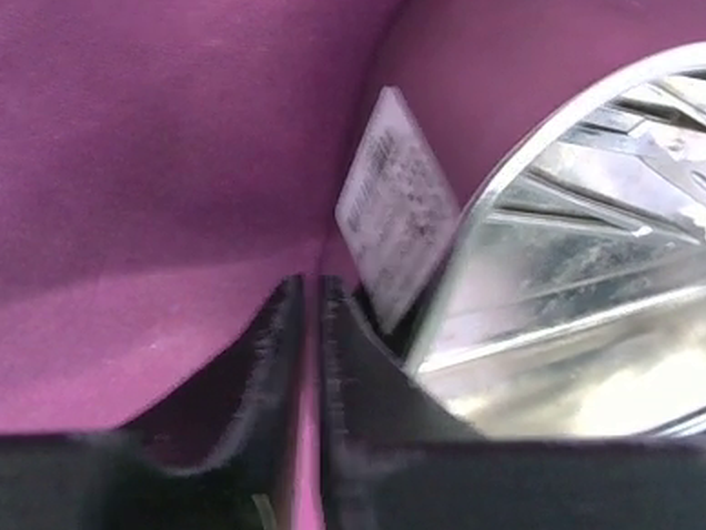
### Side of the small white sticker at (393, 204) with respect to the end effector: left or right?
Right.

